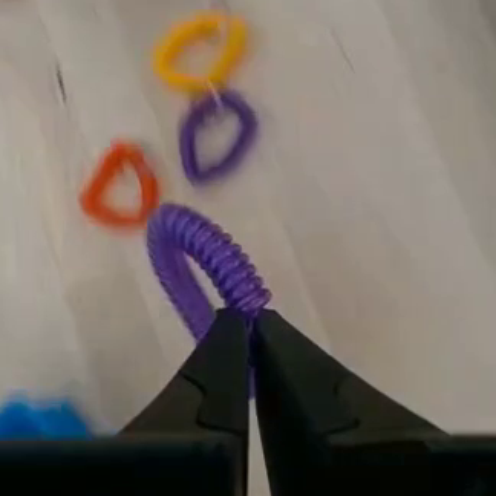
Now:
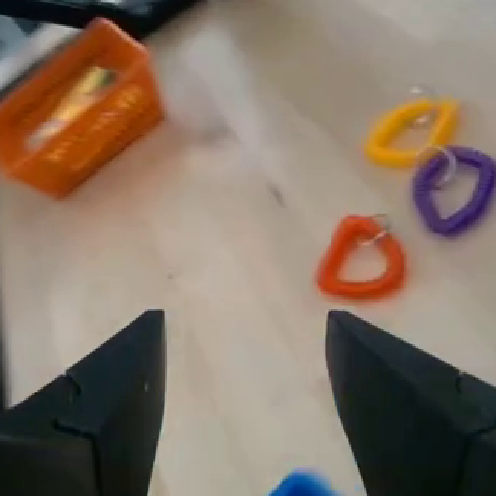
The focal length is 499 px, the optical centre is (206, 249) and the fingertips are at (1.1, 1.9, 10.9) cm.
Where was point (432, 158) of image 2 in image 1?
[203, 97]
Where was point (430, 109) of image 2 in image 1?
[219, 31]
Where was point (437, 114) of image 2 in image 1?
[223, 39]
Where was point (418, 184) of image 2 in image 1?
[186, 121]
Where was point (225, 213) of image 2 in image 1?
[7, 90]
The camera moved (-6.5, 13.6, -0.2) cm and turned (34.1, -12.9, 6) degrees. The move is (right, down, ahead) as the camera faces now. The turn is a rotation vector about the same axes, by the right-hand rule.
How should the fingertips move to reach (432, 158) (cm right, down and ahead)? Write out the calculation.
Same point in image 1: (203, 97)
Lens distortion: small
With the camera's turn undone = (203, 97) rotated by (-34.1, 12.9, -6) degrees = (320, 399)
Disparity in y = 399 - 158 = 241 px
Pixels from centre = 399 - 249 = 150 px
Depth = (focal length * move down - pixels from centre * move ahead) / disparity = (499 * 13.6 - 150 * (-0.2)) / 241 = (6786.4 - (-30)) / 241 = 6816.4 / 241 = 28.3 cm
Right of the camera = (x - centre x) * depth / focal length = (432 - 206) * 28.3 / 499 = 12.8 cm
Down from the camera = (y - centre y) * depth / focal length = (158 - 249) * 28.3 / 499 = -5.2 cm
Offset = (right, down, depth) - fingertips = (12.8, -5.2, 28.3) - (1.1, 1.9, 10.9) = (11.7, -7.1, 17.4) cm
Between the fingers? no
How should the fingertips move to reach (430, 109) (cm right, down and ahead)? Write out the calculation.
Same point in image 1: (219, 31)
Lens distortion: small
With the camera's turn undone = (219, 31) rotated by (-34.1, 12.9, -6) degrees = (326, 334)
Disparity in y = 334 - 109 = 225 px
Pixels from centre = 334 - 249 = 85 px
Depth = (focal length * move down - pixels from centre * move ahead) / disparity = (499 * 13.6 - 85 * (-0.2)) / 225 = (6786.4 - (-17)) / 225 = 6803.4 / 225 = 30.2 cm
Right of the camera ≈ 13.8 cm
Down from the camera ≈ -8.6 cm
Offset = (right, down, depth) - fingertips = (13.8, -8.6, 30.2) - (1.1, 1.9, 10.9) = (12.7, -10.5, 19.3) cm
Between the fingers? no
